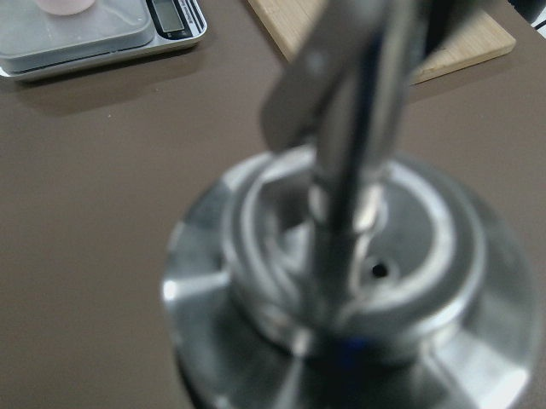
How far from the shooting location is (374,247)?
0.136 meters

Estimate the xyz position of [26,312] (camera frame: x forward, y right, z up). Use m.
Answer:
(0.280, -0.176, -0.078)

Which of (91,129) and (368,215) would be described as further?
(91,129)

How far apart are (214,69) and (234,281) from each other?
0.321 m

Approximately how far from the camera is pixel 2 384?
256 mm

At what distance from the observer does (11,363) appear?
263 millimetres

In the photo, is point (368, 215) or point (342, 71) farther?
point (368, 215)

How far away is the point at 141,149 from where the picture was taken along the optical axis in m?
0.353

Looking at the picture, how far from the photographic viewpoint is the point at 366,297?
4.94 inches

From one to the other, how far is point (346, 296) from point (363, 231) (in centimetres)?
2.3

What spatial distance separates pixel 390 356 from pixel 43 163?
333 mm

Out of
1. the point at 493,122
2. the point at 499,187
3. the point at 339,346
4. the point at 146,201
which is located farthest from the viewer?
the point at 493,122

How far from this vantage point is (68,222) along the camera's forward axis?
31.5 centimetres

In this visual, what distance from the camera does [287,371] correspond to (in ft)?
0.405

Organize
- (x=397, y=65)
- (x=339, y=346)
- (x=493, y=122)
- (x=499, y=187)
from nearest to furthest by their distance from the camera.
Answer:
(x=397, y=65) → (x=339, y=346) → (x=499, y=187) → (x=493, y=122)

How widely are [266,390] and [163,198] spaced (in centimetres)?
23.6

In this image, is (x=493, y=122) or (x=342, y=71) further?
(x=493, y=122)

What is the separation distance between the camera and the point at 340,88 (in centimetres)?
8.9

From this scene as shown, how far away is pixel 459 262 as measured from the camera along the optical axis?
13.3 centimetres

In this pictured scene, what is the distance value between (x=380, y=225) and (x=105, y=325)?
0.729ft

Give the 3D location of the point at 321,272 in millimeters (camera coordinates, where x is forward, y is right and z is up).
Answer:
(130, 16, -23)

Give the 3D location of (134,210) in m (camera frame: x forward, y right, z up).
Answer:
(0.323, -0.114, -0.006)

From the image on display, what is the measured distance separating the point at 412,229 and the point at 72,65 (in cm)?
36.0
